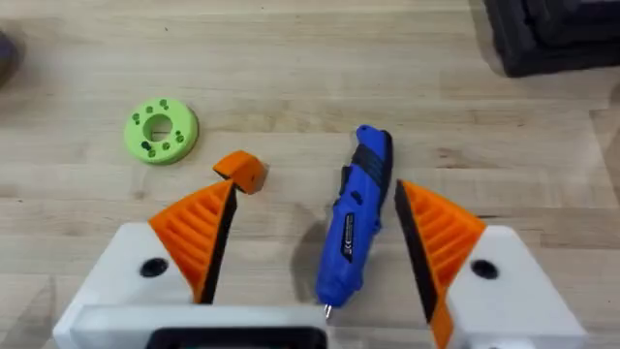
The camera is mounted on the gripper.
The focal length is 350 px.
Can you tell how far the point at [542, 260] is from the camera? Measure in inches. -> 15.6 inches.
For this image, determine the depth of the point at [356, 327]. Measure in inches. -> 15.2 inches.
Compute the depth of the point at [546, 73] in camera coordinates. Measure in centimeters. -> 45.3 centimeters.
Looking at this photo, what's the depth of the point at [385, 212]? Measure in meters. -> 0.421 meters.
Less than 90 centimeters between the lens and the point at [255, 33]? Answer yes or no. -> Yes.
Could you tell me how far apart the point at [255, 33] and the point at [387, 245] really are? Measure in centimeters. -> 34.2 centimeters.
